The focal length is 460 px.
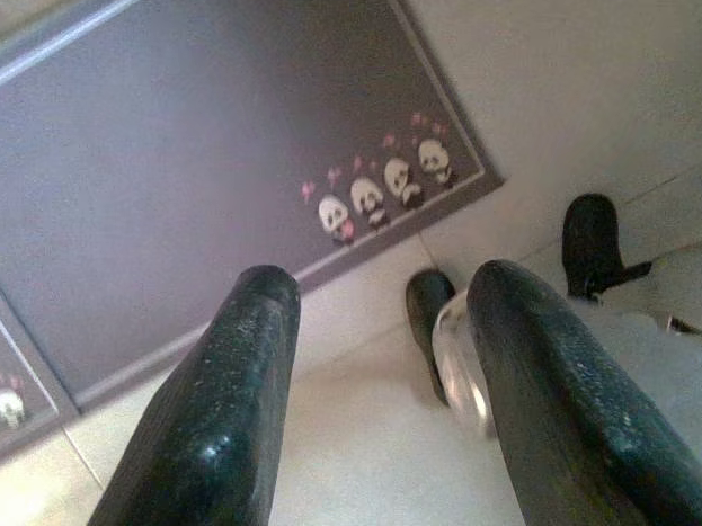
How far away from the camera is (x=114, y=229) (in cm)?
64.2

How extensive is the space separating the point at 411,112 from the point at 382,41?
102 mm

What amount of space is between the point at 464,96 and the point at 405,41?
0.108m

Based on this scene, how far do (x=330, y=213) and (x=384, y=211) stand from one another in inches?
2.92

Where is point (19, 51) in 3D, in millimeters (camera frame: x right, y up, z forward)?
(-465, 298, 643)

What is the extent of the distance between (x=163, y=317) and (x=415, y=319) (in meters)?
0.353

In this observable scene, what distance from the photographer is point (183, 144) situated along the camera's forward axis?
63.1 centimetres

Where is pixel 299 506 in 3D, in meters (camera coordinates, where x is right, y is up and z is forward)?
(-0.075, -0.355, 0.665)

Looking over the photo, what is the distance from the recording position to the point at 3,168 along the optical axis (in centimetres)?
64.9

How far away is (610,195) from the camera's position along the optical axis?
0.620 metres

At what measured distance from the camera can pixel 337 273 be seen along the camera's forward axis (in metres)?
0.639

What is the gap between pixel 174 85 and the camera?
629 millimetres

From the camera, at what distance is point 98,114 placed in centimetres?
63.8

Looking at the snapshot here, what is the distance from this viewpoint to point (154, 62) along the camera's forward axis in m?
0.631

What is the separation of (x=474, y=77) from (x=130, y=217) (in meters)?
0.511

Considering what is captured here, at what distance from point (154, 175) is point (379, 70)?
0.339 m

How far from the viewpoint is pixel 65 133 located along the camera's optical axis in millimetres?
646

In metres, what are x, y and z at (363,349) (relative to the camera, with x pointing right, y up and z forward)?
(0.018, -0.122, 0.648)
